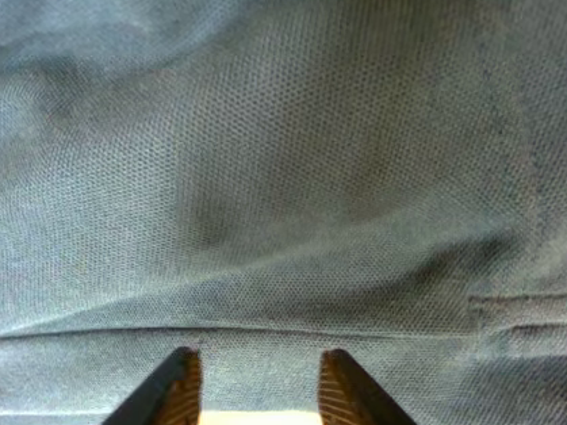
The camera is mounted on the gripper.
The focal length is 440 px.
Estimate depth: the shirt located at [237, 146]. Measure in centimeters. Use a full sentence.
Relative to the camera, the shirt located at [237, 146] sits at a depth of 11.4 cm.
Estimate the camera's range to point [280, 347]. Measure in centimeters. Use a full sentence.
The z-distance from the camera to point [280, 347] is 14.8 cm.
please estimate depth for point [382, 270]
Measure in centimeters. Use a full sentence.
The z-distance from the camera to point [382, 270] is 13.3 cm.
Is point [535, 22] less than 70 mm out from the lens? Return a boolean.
false
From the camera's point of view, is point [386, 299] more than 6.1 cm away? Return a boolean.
true
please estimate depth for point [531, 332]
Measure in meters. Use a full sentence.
Seen from the camera, point [531, 332] lies at a depth of 0.140 m.
